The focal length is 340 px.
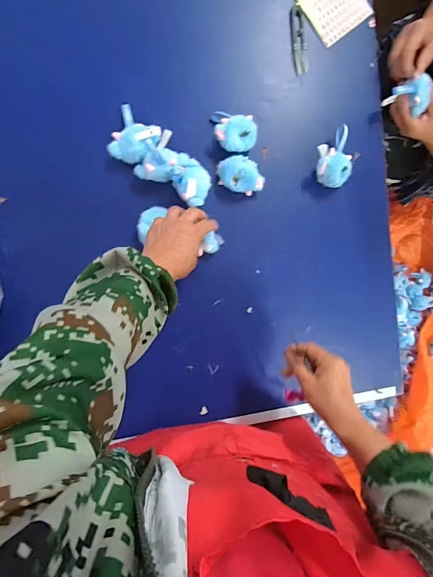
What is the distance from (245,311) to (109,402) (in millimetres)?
349

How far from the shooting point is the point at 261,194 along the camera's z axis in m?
0.560

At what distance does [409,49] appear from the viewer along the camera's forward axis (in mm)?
525

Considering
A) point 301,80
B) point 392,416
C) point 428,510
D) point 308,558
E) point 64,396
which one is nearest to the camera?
point 308,558

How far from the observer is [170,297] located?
377 millimetres

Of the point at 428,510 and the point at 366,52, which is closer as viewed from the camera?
the point at 428,510

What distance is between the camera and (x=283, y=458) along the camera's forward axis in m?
0.382

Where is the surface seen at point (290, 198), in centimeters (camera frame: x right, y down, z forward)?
(12.4, -15.1, 56.5)

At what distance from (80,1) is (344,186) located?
0.521 m

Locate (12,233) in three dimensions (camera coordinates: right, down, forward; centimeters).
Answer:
(-37.4, -10.2, 61.5)

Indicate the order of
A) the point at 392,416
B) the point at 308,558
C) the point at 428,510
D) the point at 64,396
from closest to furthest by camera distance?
the point at 308,558 < the point at 64,396 < the point at 428,510 < the point at 392,416

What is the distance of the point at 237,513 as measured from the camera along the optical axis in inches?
7.23

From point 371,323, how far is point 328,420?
0.912 feet

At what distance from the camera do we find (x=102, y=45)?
0.574m

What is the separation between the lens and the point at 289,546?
183 mm

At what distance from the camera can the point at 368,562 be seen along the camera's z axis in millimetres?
199

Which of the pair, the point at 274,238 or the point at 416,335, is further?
the point at 416,335

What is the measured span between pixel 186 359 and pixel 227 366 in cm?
7.3

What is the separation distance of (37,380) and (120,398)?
0.280 ft

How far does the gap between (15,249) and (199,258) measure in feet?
1.156

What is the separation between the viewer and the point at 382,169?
22.95 inches

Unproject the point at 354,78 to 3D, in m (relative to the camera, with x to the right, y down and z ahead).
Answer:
(0.230, -0.350, 0.558)
